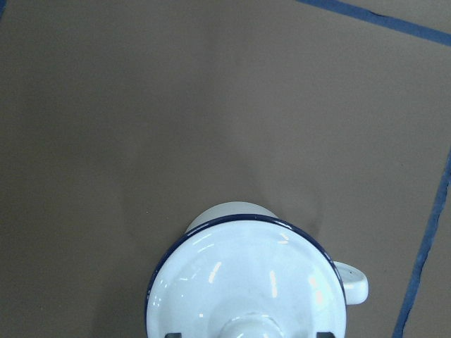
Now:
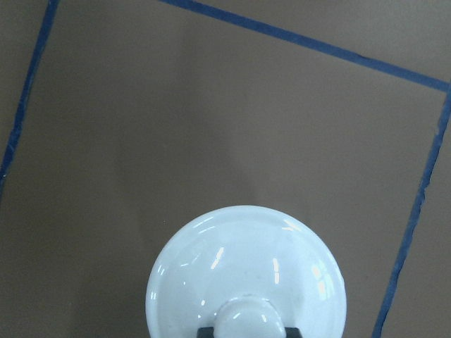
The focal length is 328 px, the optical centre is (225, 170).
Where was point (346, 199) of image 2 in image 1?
[360, 183]
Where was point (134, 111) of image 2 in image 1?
[110, 87]
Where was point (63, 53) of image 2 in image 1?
[23, 22]
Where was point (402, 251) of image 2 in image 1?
[426, 240]
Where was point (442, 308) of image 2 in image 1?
out of view
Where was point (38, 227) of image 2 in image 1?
[4, 226]
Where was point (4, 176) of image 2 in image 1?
out of view
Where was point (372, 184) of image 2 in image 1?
[390, 164]
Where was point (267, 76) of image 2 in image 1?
[264, 40]
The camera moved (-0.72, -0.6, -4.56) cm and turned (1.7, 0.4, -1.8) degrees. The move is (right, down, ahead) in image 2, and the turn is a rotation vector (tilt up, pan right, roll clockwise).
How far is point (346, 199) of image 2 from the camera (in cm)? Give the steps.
In image 1: (360, 183)
Lens distortion: small
Without the rotation = (360, 183) rotated by (-1.7, -0.4, 1.8) degrees = (357, 197)
Shift in x = 357 - 346 = 11 px
Pixels from centre = 357 - 225 = 132 px
Depth = (focal length × move right - pixels from centre × move ahead) / shift = (328 × (-0.72) - 132 × (-4.56)) / 11 = (-236.16 - (-601.92)) / 11 = 365.76 / 11 = 33.3 cm
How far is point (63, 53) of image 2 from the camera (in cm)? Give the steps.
In image 1: (23, 22)
Lens distortion: small
Without the rotation = (23, 22) rotated by (-1.7, -0.4, 1.8) degrees = (27, 27)
Shift in x = 27 - 63 = -36 px
Pixels from centre = 27 - 225 = -198 px
Depth = (focal length × move right - pixels from centre × move ahead) / shift = (328 × (-0.72) - (-198) × (-4.56)) / (-36) = (-236.16 - 902.88) / (-36) = -1139.04 / (-36) = 31.6 cm
